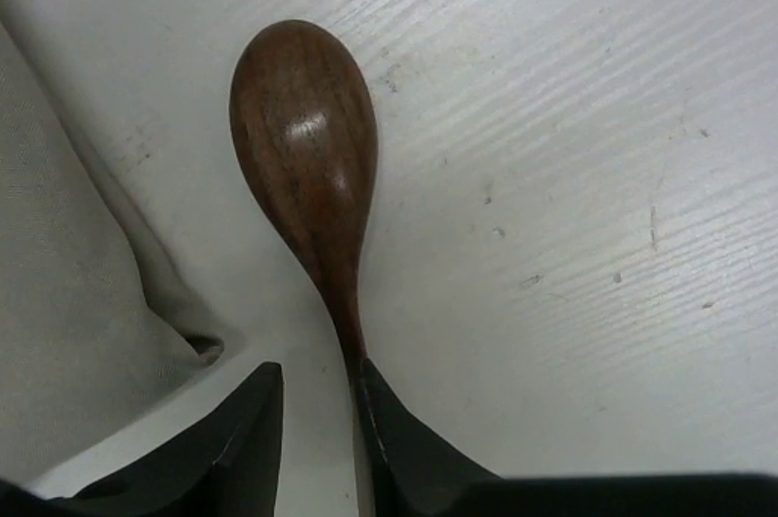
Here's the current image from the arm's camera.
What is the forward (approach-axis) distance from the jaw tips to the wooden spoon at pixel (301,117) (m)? Around 0.027m to go.
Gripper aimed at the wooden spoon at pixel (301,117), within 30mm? no
